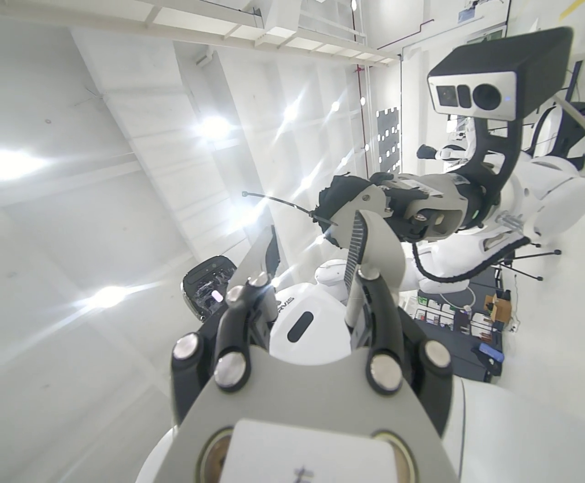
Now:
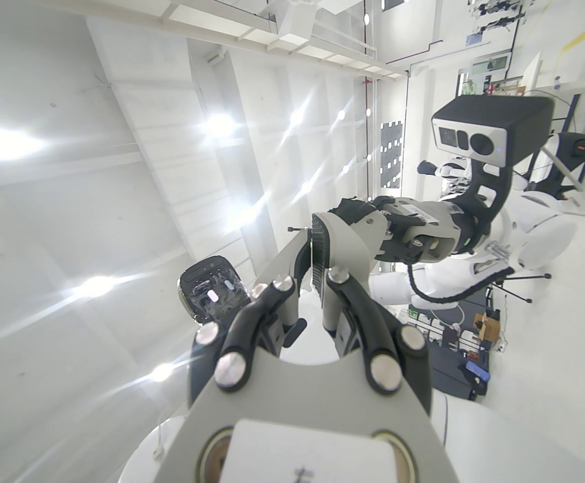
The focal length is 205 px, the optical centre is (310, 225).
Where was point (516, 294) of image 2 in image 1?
[526, 273]
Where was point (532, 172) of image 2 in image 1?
[535, 147]
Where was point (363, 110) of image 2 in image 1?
[357, 99]
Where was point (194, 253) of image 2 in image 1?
[200, 257]
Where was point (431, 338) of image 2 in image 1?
[442, 323]
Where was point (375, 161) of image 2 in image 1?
[374, 150]
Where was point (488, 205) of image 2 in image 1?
[496, 172]
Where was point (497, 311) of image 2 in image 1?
[507, 291]
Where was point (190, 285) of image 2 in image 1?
[193, 287]
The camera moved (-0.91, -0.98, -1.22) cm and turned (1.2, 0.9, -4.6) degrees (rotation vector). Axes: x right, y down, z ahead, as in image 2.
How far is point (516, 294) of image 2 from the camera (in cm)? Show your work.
In image 1: (526, 273)
Lens distortion: small
Without the rotation = (526, 273) rotated by (-1.2, -0.9, 4.6) degrees = (516, 294)
Disparity in x = 516 − 516 = 0 px, too small to triangulate
Depth by eye ≈ 292.1 cm
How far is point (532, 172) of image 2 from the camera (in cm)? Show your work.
In image 1: (535, 147)
Lens distortion: small
Without the rotation = (535, 147) rotated by (-1.2, -0.9, 4.6) degrees = (532, 171)
Disparity in y = 171 − 172 = -1 px, too small to triangulate
Depth by eye ≈ 221.3 cm
